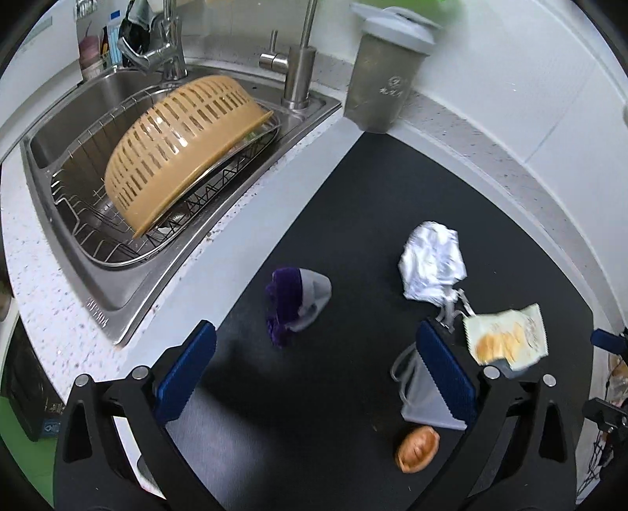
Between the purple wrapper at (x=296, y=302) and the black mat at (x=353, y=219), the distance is 106 mm.
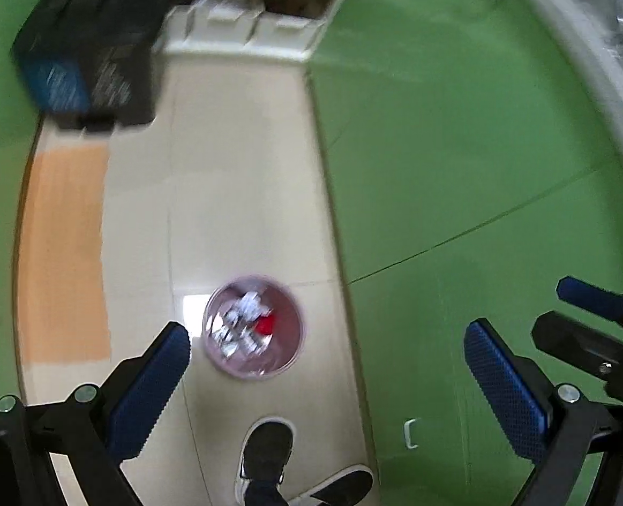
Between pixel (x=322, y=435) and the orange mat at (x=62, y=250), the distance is 854 mm.
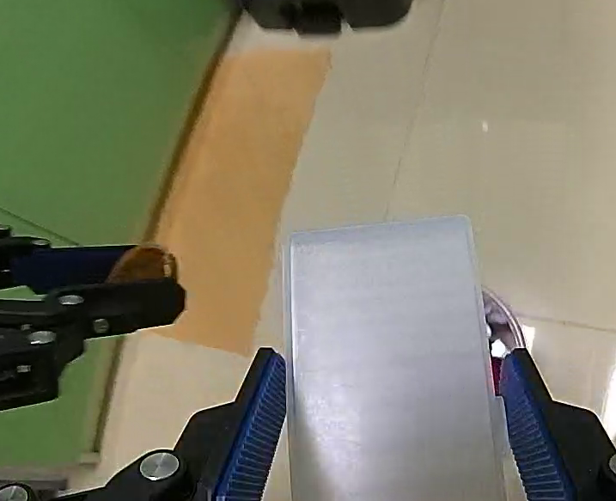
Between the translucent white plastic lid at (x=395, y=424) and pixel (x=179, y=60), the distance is 1033 mm.
